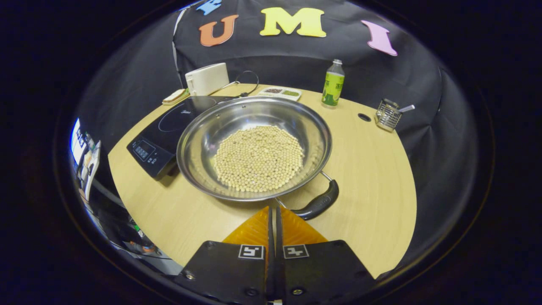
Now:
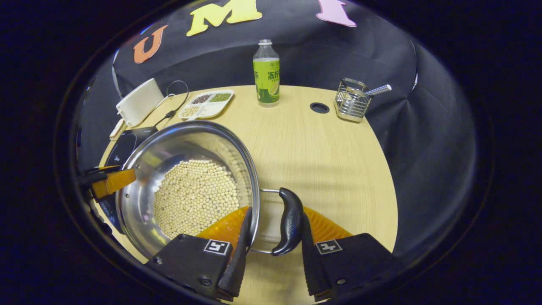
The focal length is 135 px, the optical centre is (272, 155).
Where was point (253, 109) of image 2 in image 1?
[317, 108]
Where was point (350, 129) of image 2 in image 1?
[385, 136]
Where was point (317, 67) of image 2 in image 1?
[364, 87]
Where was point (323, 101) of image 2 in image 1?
[367, 114]
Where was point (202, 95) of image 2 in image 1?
[272, 88]
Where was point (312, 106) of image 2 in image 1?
[359, 115]
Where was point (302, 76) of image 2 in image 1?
[352, 93]
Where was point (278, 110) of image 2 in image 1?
[336, 113]
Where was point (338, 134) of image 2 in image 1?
[376, 136]
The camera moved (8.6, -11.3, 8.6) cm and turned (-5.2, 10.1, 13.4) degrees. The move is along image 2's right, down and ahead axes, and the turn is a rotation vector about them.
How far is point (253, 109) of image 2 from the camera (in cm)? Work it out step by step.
Same point in image 1: (317, 108)
Lens distortion: too large to triangulate
Estimated depth: about 35.6 cm
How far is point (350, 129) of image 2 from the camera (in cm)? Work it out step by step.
Same point in image 1: (385, 136)
Lens distortion: too large to triangulate
Estimated depth: about 30.1 cm
